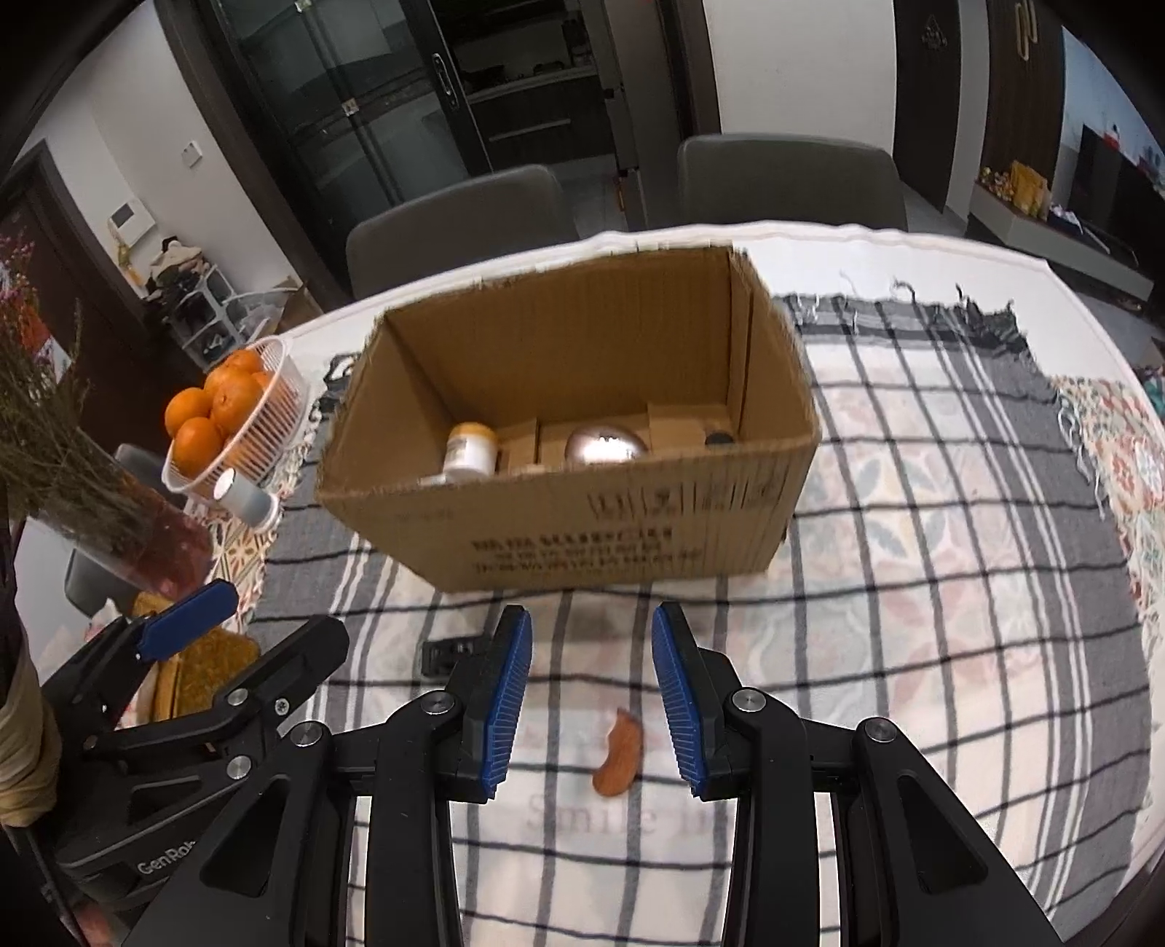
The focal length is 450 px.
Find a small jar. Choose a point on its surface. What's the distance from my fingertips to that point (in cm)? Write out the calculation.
Where the fingertips would meet: pixel (593, 625), depth ≈ 12.9 cm
Small jar: pixel (472, 447), depth ≈ 32.1 cm
Ahead = object depth - fingertip depth = 32.1 - 12.9 = 19.2 cm
Right of the fingertips ≈ -8.7 cm
Down from the fingertips ≈ -7.6 cm
Distance = √(ahead² + right² + down²) = √(19.2² + (-8.7)² + (-7.6)²) = 22.4 cm
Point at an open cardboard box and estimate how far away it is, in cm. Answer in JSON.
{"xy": [582, 532], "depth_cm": 21.5}
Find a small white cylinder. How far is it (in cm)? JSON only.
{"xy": [245, 496], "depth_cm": 37.2}
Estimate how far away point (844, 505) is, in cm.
28.9
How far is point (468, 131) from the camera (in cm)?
101.5
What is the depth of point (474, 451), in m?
0.321
